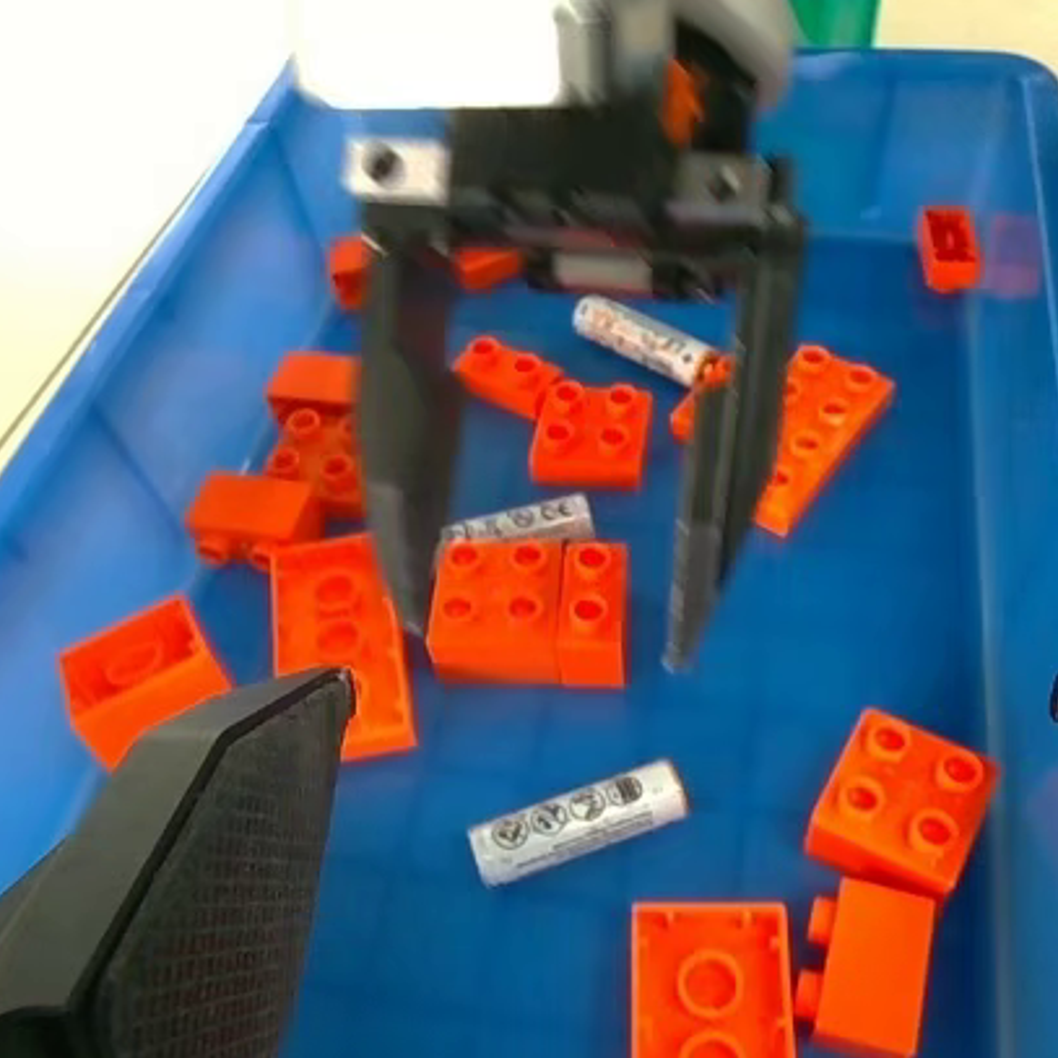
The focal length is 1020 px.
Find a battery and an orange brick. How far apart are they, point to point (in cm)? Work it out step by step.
Battery: pixel (544, 835), depth ≈ 20.5 cm
Orange brick: pixel (903, 804), depth ≈ 19.8 cm
Offset in the image plane ≈ 7.0 cm
Depth offset = 20.5 − 19.8 = 0.7 cm
Distance = √(offset in the image plane² + depth offset²) = √(7.0² + 0.7²) = 7.0 cm
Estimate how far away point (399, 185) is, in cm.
16.7
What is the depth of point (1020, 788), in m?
0.200
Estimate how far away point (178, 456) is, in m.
0.250
